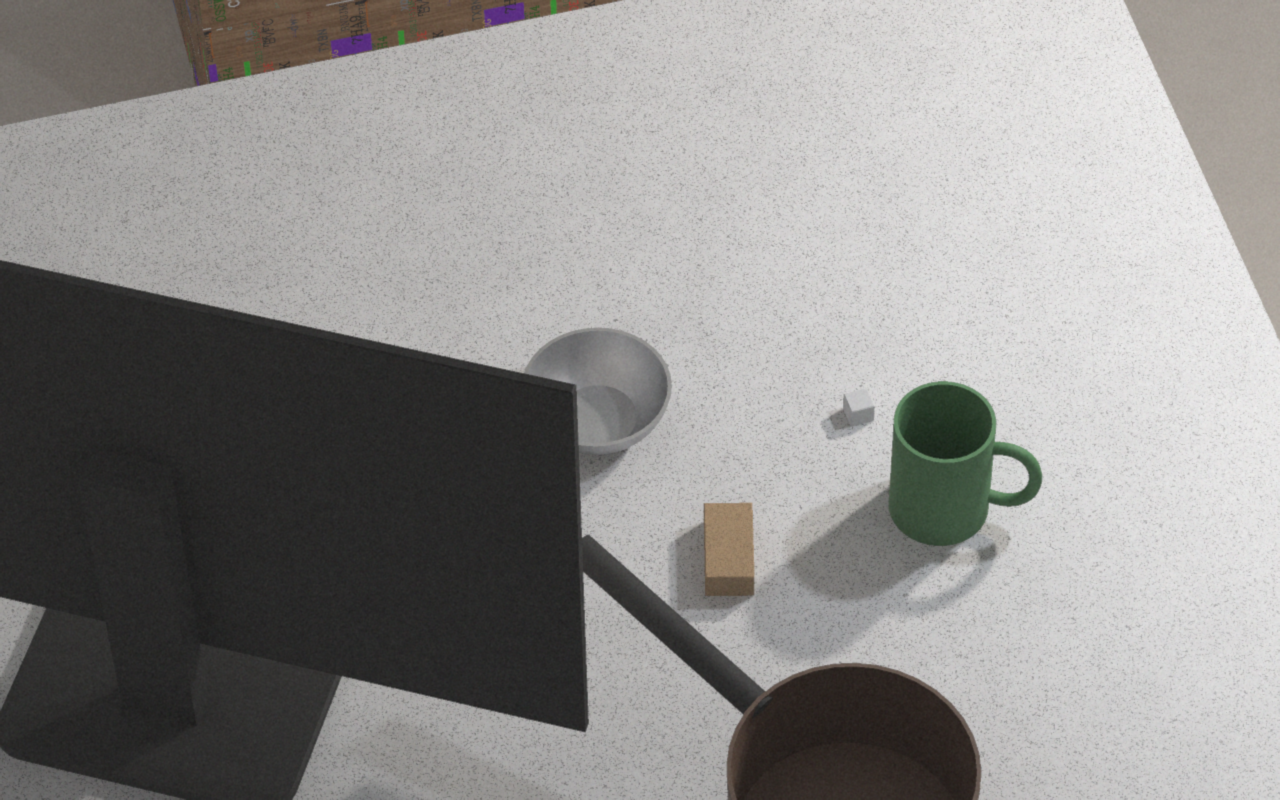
At what distance from the camera does the bowl at [608, 385] appear? Round it. Use a full sentence.
The picture puts the bowl at [608, 385] at a depth of 3.1 metres.
Can you measure the bowl at [608, 385] to the mug at [949, 464]? Round it. Use a full sentence.
Measured point to point, the bowl at [608, 385] and the mug at [949, 464] are 0.3 metres apart.
what is distance of the point at [605, 584] to the camera
Round it. Use a full sentence.
Relative to the camera, the point at [605, 584] sits at a depth of 2.9 metres.
Camera distance of the block at [858, 407]? Round it. Use a full sentence.
The block at [858, 407] has a depth from the camera of 3.1 metres.
Depth reading at the box at [729, 549]? Round it. Use a full sentence.
In this image, the depth of the box at [729, 549] is roughly 3.0 metres.
